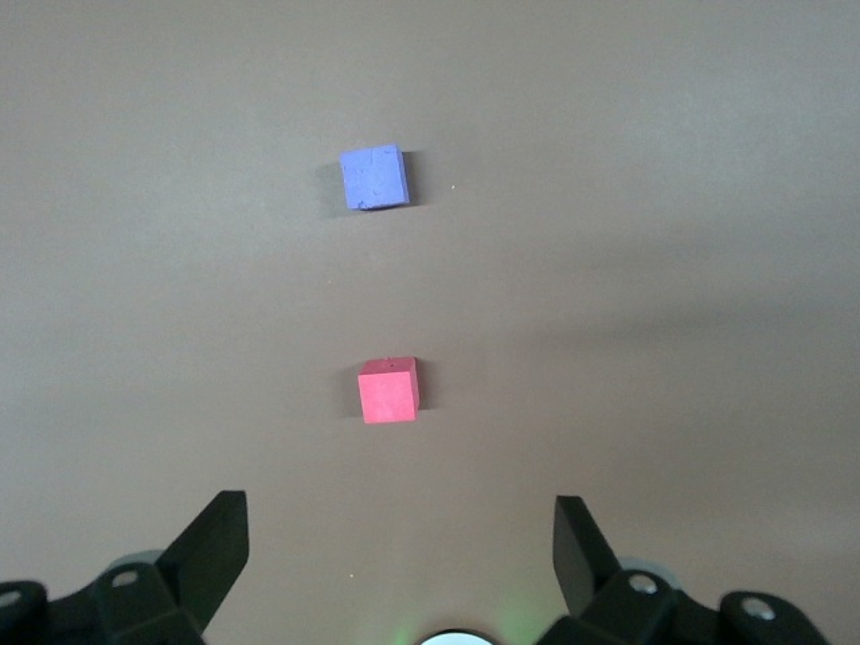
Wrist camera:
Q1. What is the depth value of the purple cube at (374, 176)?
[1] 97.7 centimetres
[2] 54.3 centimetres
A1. 2

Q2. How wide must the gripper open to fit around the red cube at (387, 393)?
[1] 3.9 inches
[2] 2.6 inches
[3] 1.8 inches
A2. 2

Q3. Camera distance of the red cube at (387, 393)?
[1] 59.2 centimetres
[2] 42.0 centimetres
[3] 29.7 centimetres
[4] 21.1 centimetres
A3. 1

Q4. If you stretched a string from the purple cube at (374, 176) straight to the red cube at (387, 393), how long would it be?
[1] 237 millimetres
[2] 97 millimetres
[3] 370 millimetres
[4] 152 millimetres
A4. 1

